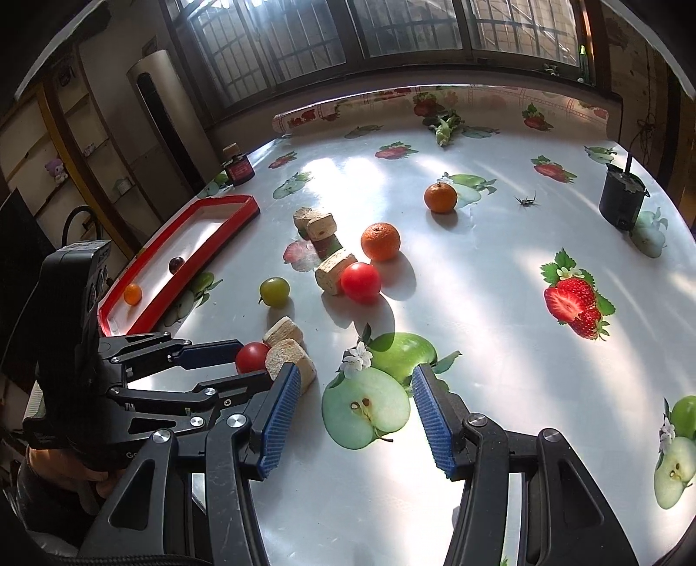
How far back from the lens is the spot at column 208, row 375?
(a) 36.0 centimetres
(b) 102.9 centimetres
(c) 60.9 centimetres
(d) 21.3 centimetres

d

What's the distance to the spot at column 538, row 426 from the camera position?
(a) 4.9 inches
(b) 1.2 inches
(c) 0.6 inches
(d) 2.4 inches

a

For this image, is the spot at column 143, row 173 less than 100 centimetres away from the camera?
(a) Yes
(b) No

b

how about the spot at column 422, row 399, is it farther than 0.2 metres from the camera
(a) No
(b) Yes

a

